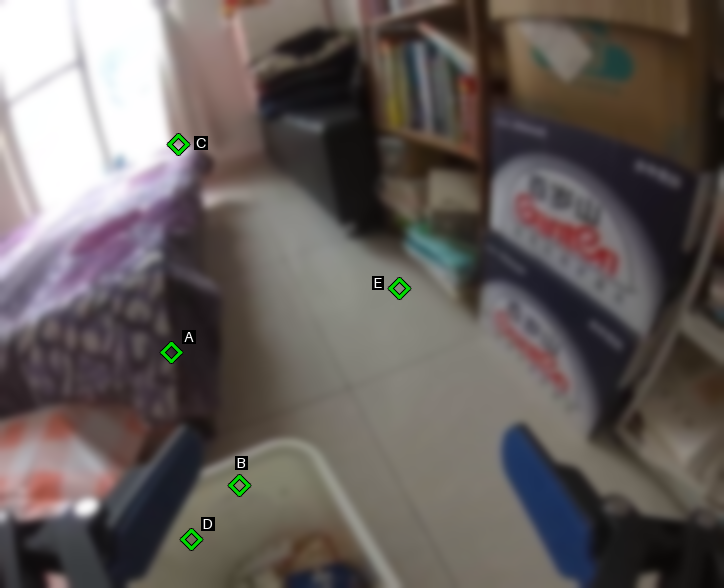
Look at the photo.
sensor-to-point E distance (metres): 0.95
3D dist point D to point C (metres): 2.23
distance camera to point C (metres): 1.94
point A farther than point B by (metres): 0.16
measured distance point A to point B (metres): 0.24
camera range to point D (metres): 0.31
